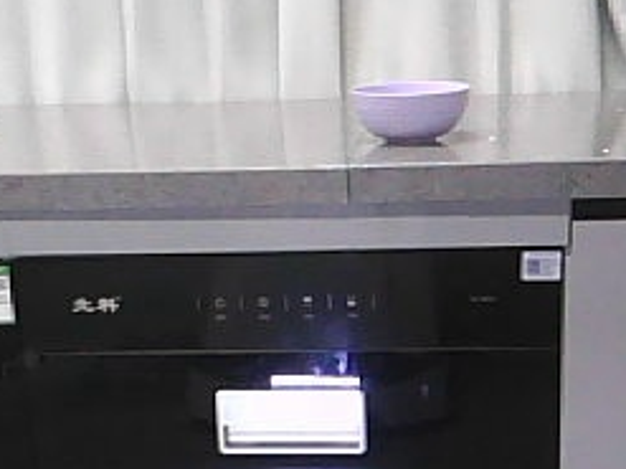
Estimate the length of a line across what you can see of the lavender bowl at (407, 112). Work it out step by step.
Real size ≈ 11.6 cm
Edge pixels: (356, 112), (462, 112)
Apparent size = 462 - 356 = 106 px
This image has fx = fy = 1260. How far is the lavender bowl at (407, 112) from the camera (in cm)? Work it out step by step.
Distance = focal length * real size / apparent size = 1260 * 11.6 / 106 = 137.9 cm
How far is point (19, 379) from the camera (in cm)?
138.4
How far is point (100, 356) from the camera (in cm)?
136.9
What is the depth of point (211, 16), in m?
1.850
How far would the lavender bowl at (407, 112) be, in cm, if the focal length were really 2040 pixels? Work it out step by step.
Distance = focal length * real size / apparent size = 2040 * 11.6 / 106 = 223.2 cm
